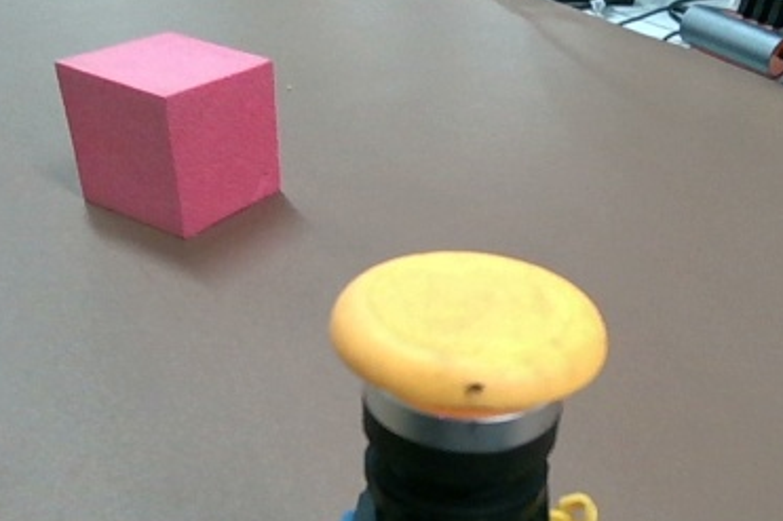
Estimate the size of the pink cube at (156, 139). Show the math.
Actual span: about 8.1 cm
Opposite edges: (77, 157), (275, 113)
Apparent span = sqrt((275 - 77)^2 + (157 - 113)^2) = 203 px
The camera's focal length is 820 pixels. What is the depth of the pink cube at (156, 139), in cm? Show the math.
Distance from the camera = focal length * actual span / apparent span = 820 * 8.1 / 203 = 32.7 cm
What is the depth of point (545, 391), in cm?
10.5
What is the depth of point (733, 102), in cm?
52.9
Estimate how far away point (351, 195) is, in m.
0.37
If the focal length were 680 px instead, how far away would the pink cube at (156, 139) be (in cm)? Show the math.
Distance from the camera = focal length * actual span / apparent span = 680 * 8.1 / 203 = 27.1 cm
